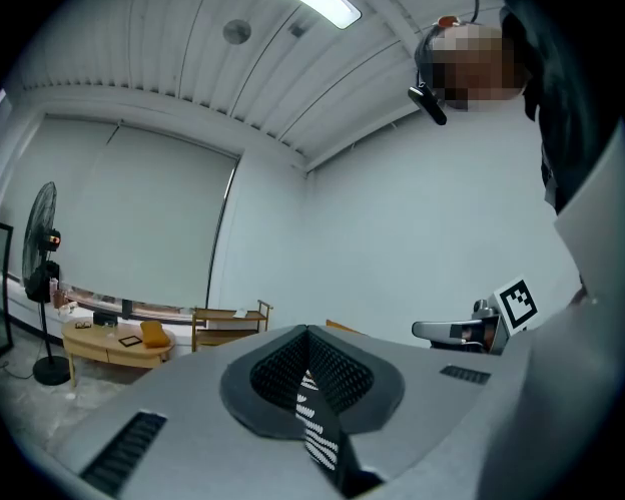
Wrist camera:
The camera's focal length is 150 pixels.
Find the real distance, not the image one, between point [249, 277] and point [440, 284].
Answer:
Close to 1.73 m.
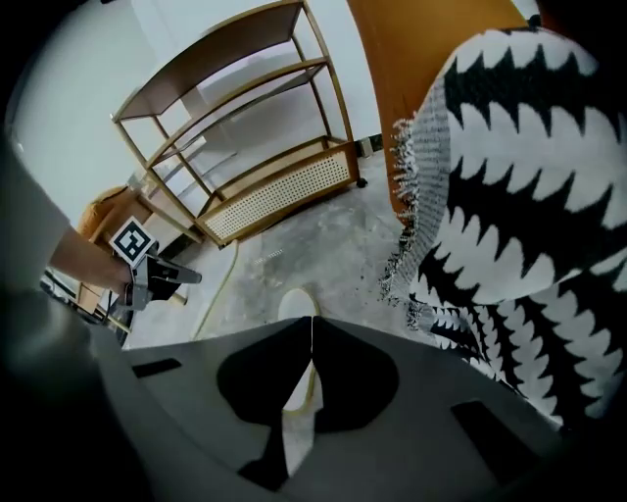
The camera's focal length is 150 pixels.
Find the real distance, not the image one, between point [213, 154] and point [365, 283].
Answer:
Close to 0.82 m.
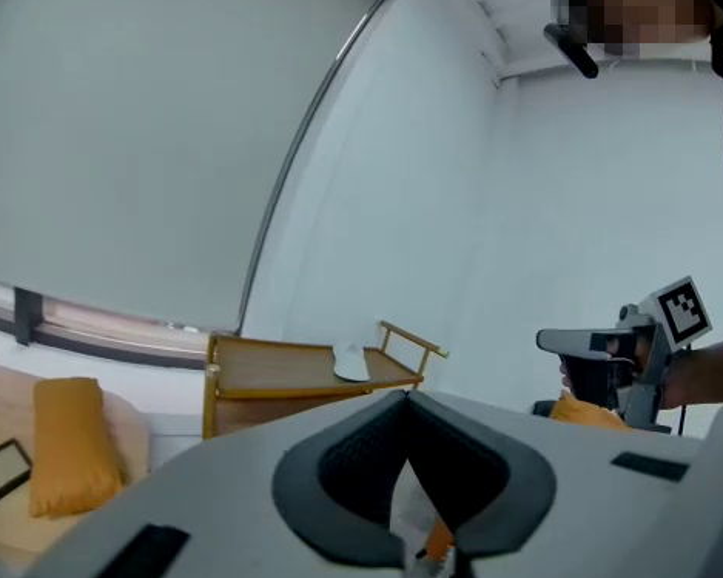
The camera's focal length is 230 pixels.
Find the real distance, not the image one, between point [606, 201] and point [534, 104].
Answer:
Close to 0.90 m.
